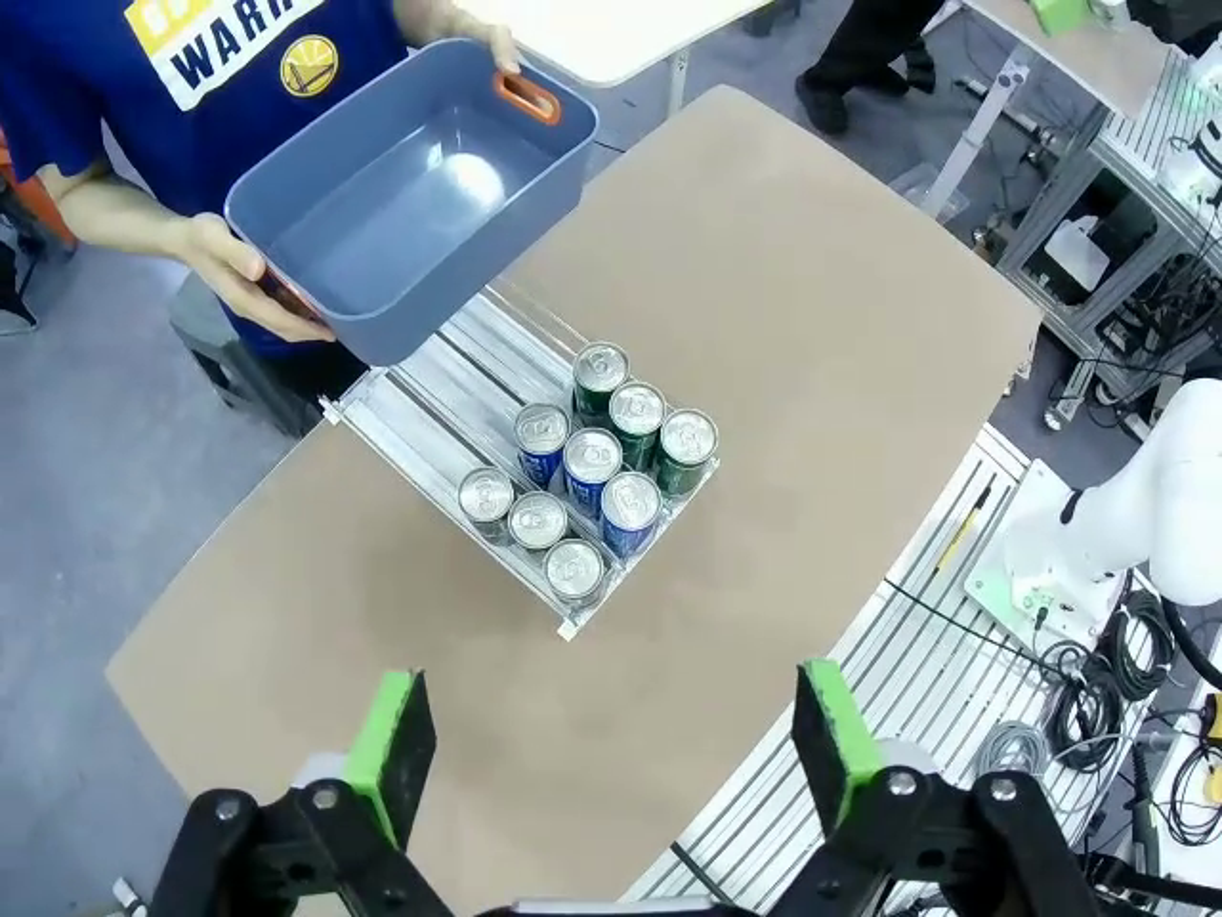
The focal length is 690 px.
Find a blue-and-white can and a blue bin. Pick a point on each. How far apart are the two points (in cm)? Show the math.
Blue-and-white can: at (631, 495), depth ≈ 58.5 cm
Blue bin: at (413, 191), depth ≈ 58.6 cm
Gap in the image plane ≈ 34.4 cm
Depth gap = 58.6 - 58.5 = 0.1 cm
Distance = sqrt(gap in the image plane^2 + depth gap^2) = sqrt(34.4^2 + 0.1^2) = 34.4 cm
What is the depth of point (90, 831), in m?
1.275
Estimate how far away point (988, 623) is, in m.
0.832
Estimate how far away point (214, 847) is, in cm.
7.6
